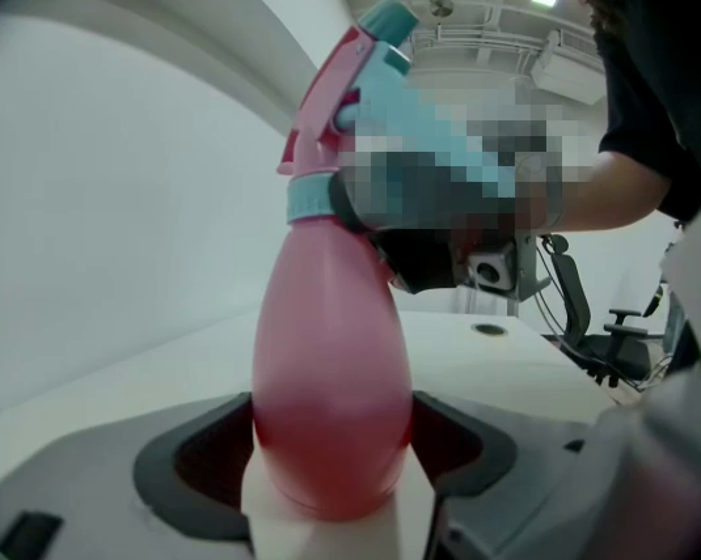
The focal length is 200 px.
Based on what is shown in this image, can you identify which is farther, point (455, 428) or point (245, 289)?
point (245, 289)

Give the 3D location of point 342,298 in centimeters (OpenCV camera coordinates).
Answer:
(-0.3, 0.7, 7.0)

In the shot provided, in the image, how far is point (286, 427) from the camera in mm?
65

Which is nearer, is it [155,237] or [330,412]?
[330,412]

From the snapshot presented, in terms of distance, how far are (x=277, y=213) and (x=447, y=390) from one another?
0.601 meters

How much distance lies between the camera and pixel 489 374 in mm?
178

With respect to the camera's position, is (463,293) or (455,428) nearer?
(455,428)

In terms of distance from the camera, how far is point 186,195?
0.296m

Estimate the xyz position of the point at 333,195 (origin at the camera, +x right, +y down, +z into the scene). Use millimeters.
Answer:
(-6, -29, 66)

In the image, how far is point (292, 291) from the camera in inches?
2.53

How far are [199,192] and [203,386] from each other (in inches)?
14.41

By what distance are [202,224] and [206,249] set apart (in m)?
0.052

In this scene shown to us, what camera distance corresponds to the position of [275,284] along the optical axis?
0.083 metres

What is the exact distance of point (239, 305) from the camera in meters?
0.433

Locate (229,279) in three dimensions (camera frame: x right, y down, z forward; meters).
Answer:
(-0.275, -0.005, 0.408)

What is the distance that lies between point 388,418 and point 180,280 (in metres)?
0.402

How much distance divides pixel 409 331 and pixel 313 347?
10.97 inches

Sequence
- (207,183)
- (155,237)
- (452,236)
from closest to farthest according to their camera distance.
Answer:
(452,236) < (155,237) < (207,183)

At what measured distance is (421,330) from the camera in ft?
1.017

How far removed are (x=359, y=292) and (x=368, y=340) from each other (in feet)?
0.063

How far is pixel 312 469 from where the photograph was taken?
0.063 m

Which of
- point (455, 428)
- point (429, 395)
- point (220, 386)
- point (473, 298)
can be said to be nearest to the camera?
point (455, 428)

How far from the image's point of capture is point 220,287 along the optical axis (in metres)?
0.384
